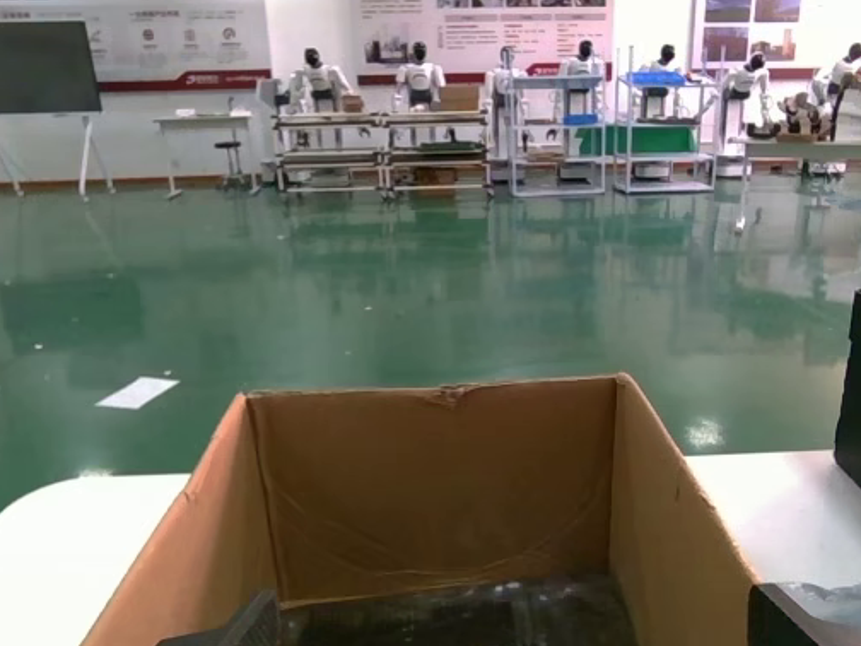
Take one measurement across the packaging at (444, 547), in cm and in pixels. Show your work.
Physical size ≈ 24.2 cm
Endpoints: (151, 538), (742, 557)
Size in pixels = √((742 - 151)² + (557 - 538)²) = 591 px
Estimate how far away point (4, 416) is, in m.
2.378
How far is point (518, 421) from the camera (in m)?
0.428
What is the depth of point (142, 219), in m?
5.684
